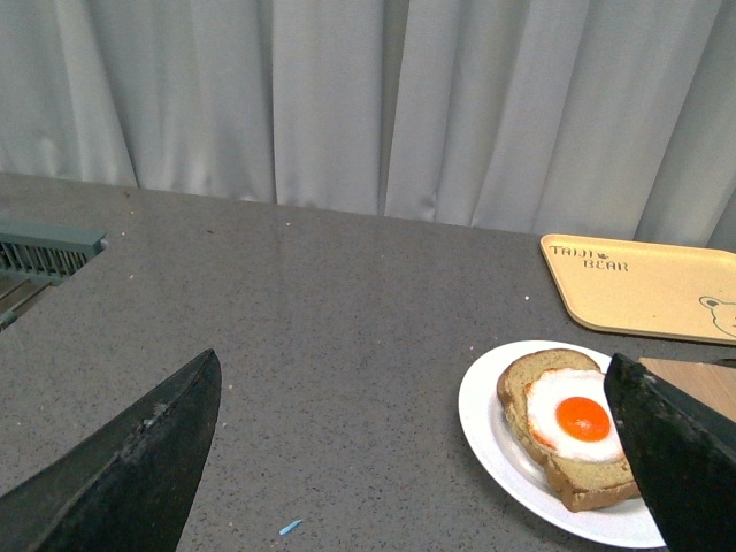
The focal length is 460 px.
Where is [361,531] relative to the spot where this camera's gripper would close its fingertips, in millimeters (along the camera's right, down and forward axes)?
(-14, 158, 222)

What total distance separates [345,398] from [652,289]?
45.8cm

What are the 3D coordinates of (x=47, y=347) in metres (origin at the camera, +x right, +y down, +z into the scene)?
(-0.327, 0.066, 0.465)

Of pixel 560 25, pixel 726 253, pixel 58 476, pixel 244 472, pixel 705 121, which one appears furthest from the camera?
pixel 726 253

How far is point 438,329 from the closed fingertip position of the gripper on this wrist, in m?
0.43

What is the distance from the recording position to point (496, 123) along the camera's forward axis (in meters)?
0.65

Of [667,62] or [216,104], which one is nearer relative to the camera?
[667,62]

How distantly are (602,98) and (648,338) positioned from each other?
0.32m

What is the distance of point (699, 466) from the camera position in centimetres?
7.3

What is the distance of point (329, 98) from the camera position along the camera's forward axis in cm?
66.2

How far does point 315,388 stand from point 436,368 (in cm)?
12.4

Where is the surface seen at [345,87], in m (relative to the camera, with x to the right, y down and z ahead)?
(-0.031, -0.277, 0.650)

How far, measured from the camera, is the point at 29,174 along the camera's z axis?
0.84 metres

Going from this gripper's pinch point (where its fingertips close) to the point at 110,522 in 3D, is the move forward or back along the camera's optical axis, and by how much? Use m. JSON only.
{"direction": "back", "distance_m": 0.039}

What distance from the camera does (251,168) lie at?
2.481 feet

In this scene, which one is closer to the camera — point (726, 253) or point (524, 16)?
point (524, 16)

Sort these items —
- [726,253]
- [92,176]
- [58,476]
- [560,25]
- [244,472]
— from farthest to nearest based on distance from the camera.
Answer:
[92,176]
[726,253]
[560,25]
[244,472]
[58,476]

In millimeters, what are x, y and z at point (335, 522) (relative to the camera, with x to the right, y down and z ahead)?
(-23, 172, 328)

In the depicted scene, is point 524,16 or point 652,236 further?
point 652,236

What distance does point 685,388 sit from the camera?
1.462ft

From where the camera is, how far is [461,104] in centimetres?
63.9

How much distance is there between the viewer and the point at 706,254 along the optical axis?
693mm

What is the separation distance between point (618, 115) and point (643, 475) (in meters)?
0.66

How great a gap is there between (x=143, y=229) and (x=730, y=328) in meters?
0.81

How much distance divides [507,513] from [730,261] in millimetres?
599

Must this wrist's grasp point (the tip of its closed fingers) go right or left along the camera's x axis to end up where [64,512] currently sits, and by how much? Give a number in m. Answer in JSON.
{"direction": "left", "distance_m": 0.048}

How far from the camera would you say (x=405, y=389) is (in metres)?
0.44
